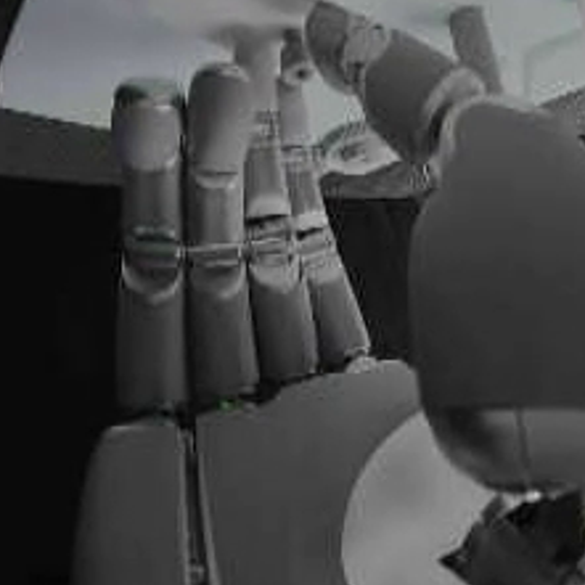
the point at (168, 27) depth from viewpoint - 12 centimetres
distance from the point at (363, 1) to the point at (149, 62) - 10 centimetres
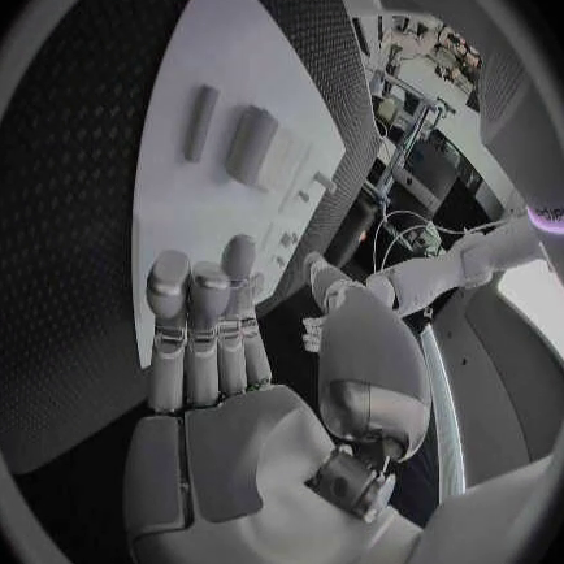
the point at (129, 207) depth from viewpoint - 11 centimetres
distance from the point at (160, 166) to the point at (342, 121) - 32 centimetres
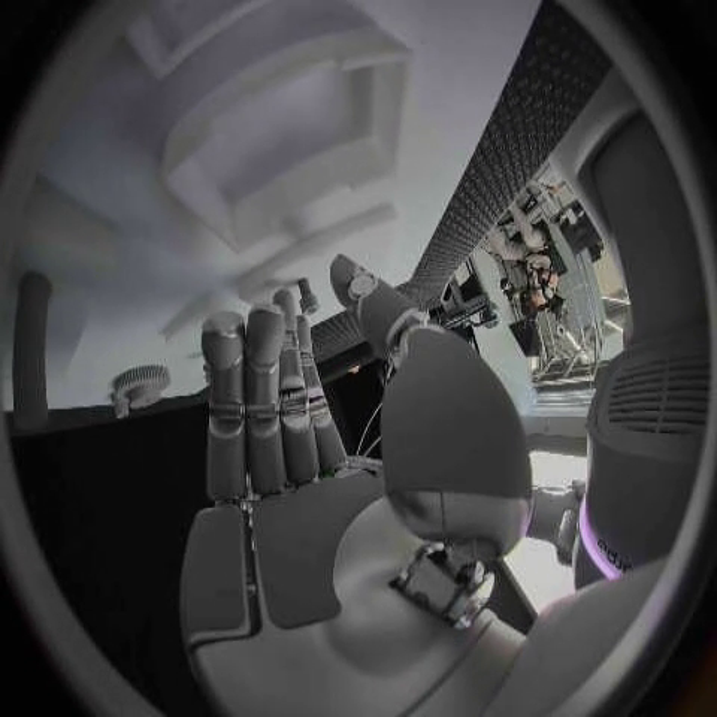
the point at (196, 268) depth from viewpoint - 8 centimetres
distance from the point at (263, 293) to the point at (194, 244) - 6 centimetres
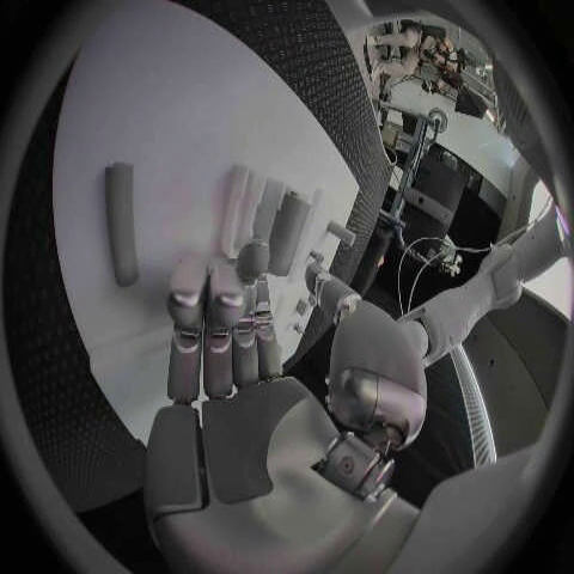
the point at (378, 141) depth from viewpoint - 27 centimetres
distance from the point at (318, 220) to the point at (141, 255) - 20 centimetres
